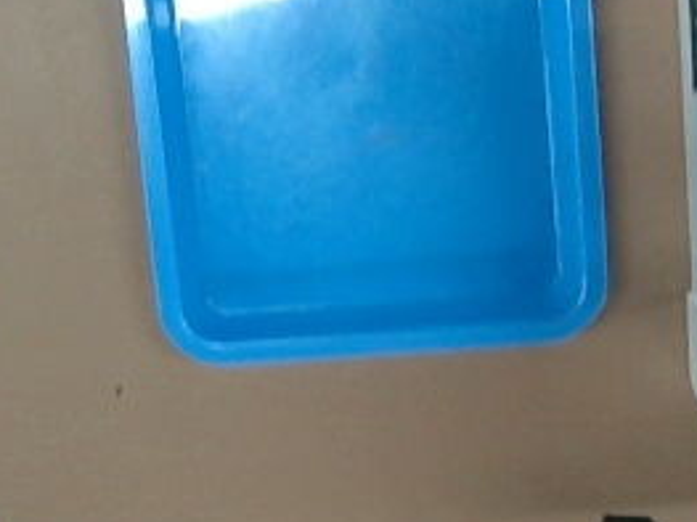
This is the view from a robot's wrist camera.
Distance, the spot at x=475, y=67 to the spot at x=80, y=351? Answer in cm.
Best guess: 30.1 centimetres.
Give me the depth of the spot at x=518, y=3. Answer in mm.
593 millimetres or so.
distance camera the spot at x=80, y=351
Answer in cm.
Around 65.1 centimetres.
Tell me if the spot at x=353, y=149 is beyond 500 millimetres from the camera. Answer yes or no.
Yes.
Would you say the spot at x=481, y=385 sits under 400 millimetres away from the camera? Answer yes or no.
No.
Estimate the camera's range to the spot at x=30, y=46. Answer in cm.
Maybe 61.3 centimetres.
